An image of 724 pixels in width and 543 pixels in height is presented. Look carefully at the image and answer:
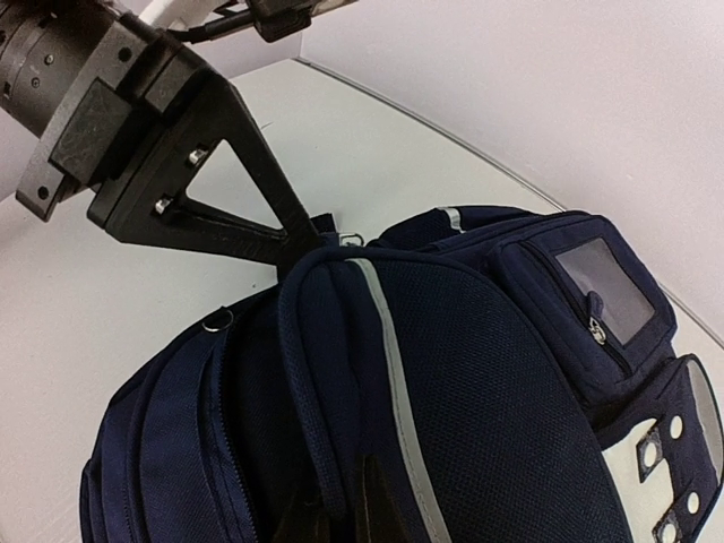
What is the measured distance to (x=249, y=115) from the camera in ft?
0.386

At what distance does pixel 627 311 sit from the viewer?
8.90 inches

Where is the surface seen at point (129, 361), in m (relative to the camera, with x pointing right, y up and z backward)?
(-0.187, -0.074, -0.283)

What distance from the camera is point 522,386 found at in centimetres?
14.3

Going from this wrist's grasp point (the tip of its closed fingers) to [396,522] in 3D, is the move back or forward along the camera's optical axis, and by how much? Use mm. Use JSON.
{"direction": "back", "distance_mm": 31}

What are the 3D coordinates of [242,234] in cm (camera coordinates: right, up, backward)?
(-4.2, 1.4, -14.3)

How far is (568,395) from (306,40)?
0.738 m

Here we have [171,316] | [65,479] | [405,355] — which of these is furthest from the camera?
[171,316]

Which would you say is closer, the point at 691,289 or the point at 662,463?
the point at 662,463

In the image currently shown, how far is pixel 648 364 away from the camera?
19.7 centimetres

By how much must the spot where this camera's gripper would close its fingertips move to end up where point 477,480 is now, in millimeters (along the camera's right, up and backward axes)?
(39, -18, -20)

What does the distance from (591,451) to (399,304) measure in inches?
4.14

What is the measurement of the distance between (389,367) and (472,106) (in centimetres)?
53.2

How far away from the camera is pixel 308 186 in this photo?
1.439ft

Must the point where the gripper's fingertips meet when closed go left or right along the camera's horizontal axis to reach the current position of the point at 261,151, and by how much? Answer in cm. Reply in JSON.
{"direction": "left", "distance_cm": 3.3}

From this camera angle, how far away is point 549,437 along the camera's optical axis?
0.428ft

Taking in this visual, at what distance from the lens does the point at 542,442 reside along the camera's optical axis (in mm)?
128

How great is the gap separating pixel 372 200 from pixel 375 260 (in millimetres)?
290

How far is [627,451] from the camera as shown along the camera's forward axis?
14.8 cm

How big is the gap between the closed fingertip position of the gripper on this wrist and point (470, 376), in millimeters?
62

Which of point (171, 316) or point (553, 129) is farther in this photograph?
point (553, 129)

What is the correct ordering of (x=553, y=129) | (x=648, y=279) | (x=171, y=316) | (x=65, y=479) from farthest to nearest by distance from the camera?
(x=553, y=129) > (x=171, y=316) > (x=648, y=279) > (x=65, y=479)

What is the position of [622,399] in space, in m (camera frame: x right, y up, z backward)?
(0.147, -0.070, -0.171)

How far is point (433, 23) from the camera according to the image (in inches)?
19.46

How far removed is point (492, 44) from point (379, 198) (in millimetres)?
288

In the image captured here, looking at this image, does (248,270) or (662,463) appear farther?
(248,270)

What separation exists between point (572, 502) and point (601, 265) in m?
0.193
